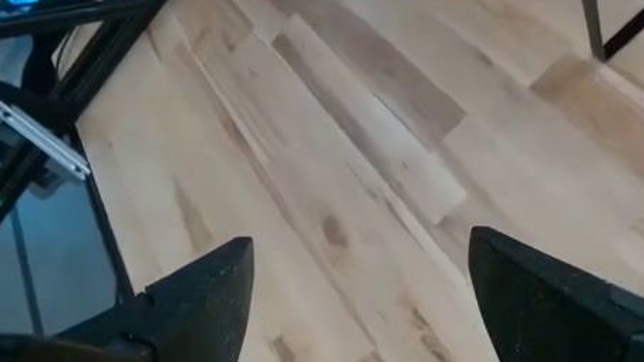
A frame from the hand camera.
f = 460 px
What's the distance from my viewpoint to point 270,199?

Approx. 18.4 inches

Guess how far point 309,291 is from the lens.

Approx. 16.5 inches

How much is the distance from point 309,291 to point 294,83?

Approx. 8.4 inches

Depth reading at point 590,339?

Approx. 2.6 inches

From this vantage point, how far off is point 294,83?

Approx. 19.1 inches

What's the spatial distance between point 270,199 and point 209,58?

Approx. 8.6 inches

